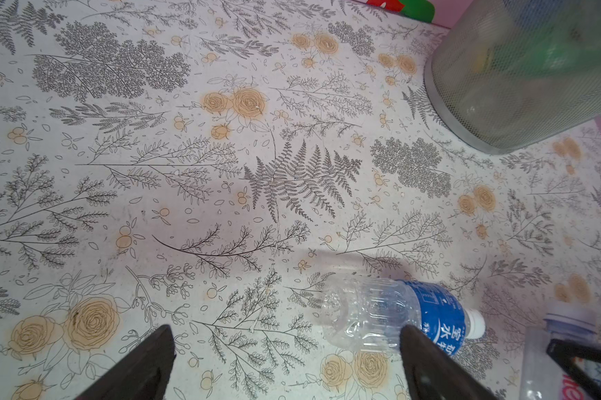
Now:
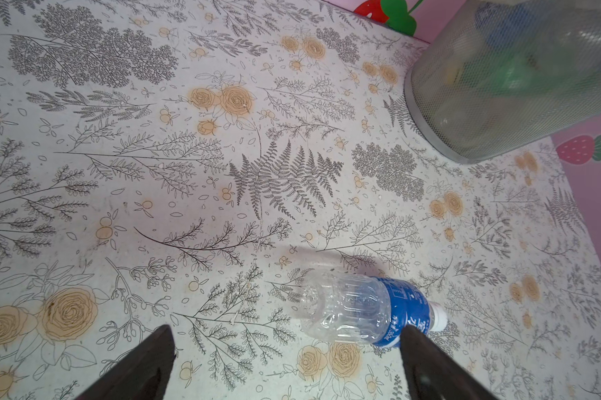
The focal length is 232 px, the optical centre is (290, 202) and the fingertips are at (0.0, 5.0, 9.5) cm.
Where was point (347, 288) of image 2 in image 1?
[371, 293]
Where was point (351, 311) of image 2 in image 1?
[377, 318]
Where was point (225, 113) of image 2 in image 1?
[238, 116]
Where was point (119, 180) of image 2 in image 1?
[137, 189]
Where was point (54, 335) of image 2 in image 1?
[79, 344]
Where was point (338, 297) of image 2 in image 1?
[362, 303]
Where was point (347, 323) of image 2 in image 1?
[374, 331]
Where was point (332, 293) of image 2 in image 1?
[355, 299]
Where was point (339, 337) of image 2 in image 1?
[365, 346]
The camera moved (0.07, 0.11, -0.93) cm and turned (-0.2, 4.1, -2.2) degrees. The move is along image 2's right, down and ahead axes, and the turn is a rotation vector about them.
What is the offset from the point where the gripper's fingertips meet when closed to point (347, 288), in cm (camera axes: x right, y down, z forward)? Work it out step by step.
In image 1: (371, 293)
Lens distortion: small
With the camera's turn undone = (371, 293) rotated by (0.2, -4.1, 2.2) degrees = (349, 293)
Shift in y = 293 − 288 = 5 px, too small to triangulate
Estimated depth ≈ 22.0 cm
Right of the camera ≈ 5.3 cm
Down from the camera ≈ 7.6 cm
Offset = (right, down, depth) − fingertips = (5.3, 7.6, 22.0) − (0.0, 5.0, 9.5) = (5.3, 2.6, 12.5) cm
Would closing now pinch that exact spot? no
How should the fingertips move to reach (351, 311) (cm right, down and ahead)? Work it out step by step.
In image 1: (377, 318)
Lens distortion: small
With the camera's turn undone = (377, 318) rotated by (0.2, -4.1, 2.2) degrees = (354, 317)
Shift in y = 317 − 311 = 6 px, too small to triangulate
Estimated depth ≈ 21.3 cm
Right of the camera ≈ 5.6 cm
Down from the camera ≈ 9.4 cm
Offset = (right, down, depth) − fingertips = (5.6, 9.4, 21.3) − (0.0, 5.0, 9.5) = (5.6, 4.4, 11.8) cm
Would closing now pinch that exact spot? no
